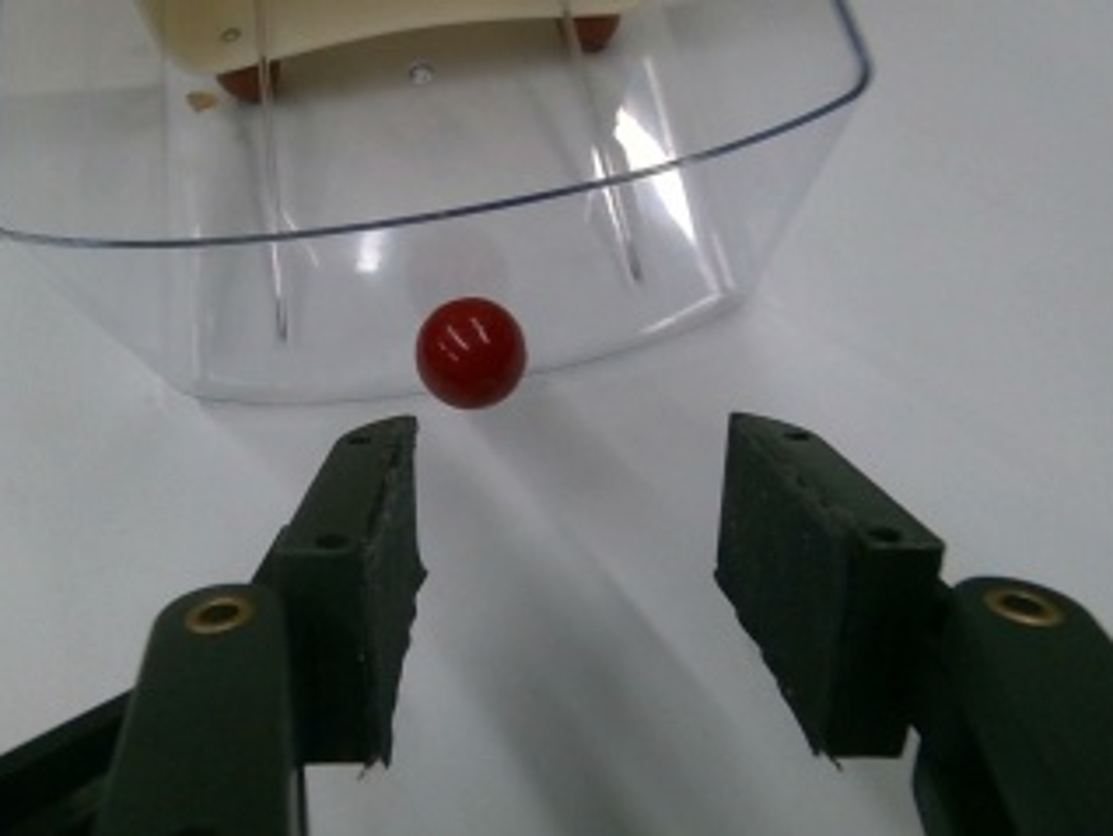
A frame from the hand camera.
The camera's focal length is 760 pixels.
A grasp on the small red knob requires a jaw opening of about 17 millimeters.
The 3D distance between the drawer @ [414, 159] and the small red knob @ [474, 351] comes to 98 millimeters.
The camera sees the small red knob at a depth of 112 millimeters.
